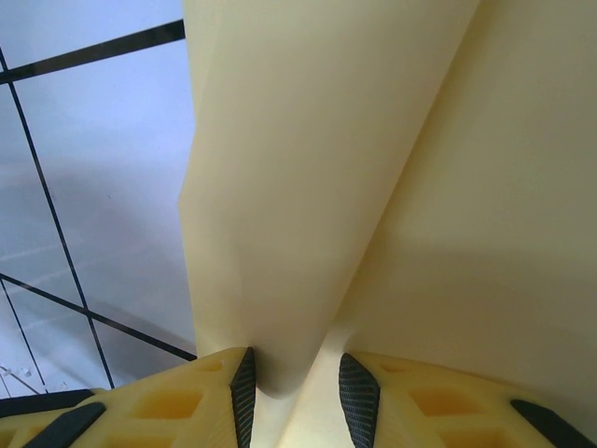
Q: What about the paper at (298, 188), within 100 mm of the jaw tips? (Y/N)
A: Y
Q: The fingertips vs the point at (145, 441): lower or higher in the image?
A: higher
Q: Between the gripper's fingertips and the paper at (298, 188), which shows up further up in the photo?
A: the paper at (298, 188)
